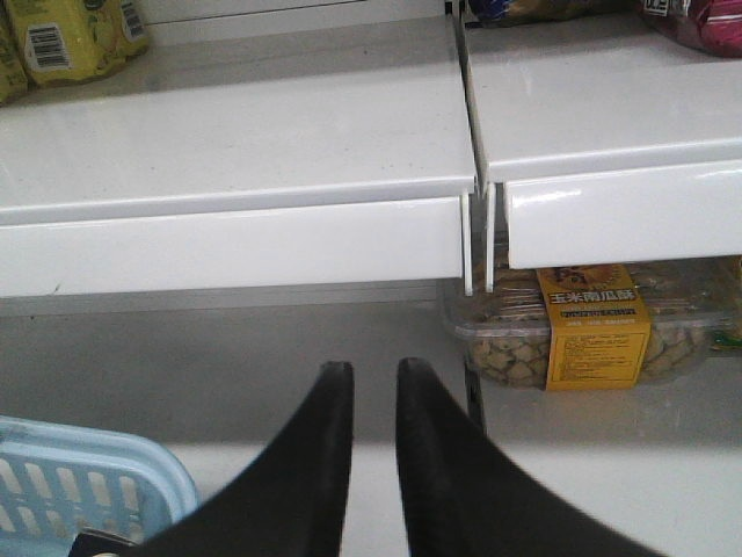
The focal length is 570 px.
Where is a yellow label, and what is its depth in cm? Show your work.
Pixel: (586, 331)
Edges: (551, 331), (650, 323)
Size in the image = sqrt((650 - 551)**2 + (331 - 323)**2) = 99 px
True size ~ 7.1 cm
Distance from the camera = focal length * true size / size in the image = 570 * 7.1 / 99 = 40.9 cm
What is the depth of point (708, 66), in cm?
24.8
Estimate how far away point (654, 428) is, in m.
0.458
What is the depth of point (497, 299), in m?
0.484
